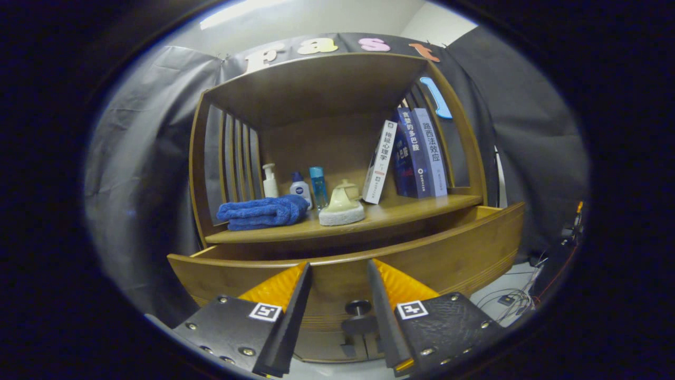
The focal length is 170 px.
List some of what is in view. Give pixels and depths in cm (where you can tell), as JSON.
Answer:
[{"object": "round drawer knob", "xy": [358, 308]}, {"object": "white pump bottle", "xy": [270, 181], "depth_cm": 51.1}, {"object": "small blue-capped bottle", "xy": [300, 187], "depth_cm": 52.1}, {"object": "countertop", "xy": [401, 211]}, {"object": "folded blue towel", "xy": [263, 211], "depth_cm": 29.2}]

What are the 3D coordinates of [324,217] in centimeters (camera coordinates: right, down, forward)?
(-2.7, 3.5, 26.1)

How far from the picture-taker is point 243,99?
0.329 meters

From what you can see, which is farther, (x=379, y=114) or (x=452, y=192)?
(x=379, y=114)

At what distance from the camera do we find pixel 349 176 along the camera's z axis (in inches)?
23.20

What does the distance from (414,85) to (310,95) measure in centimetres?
30.0

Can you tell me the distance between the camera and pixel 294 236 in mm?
244

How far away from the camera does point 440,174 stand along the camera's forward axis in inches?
13.74

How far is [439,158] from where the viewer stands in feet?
1.134

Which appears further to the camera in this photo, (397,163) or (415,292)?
(397,163)

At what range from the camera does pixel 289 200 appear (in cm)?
32.0

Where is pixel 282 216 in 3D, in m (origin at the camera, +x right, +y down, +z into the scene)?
(-0.105, 0.039, 0.296)

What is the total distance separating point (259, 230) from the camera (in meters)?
0.293

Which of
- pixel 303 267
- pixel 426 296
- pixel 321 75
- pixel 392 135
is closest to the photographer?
pixel 426 296

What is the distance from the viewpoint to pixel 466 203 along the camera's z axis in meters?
0.244

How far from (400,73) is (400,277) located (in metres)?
0.489

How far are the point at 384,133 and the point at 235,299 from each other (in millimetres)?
458
